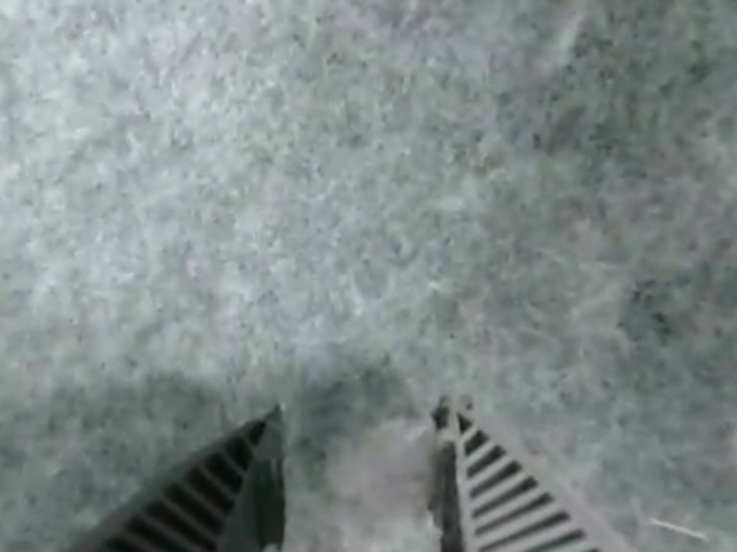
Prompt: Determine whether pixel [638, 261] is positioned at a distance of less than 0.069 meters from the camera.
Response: no

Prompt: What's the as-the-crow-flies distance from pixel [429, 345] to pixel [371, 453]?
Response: around 0.021 meters

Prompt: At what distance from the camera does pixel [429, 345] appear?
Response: around 0.141 meters

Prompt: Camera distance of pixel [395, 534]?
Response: around 0.138 meters

